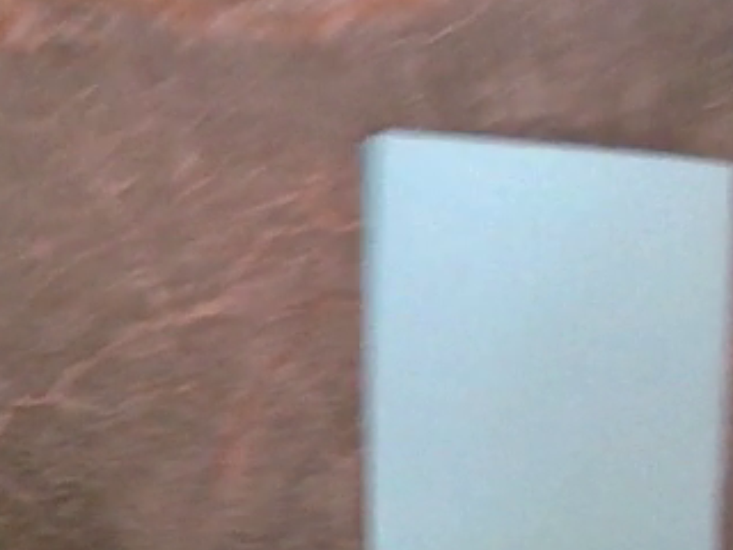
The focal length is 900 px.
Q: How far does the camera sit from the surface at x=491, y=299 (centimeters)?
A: Around 14.4 centimeters.
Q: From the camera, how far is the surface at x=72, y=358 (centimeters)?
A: Its depth is about 9.8 centimeters.
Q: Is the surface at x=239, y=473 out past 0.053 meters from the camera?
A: yes
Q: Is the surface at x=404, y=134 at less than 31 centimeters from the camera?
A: yes
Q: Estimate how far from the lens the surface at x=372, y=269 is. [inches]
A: About 5.0 inches.
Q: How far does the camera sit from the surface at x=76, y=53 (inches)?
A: About 3.9 inches from the camera.
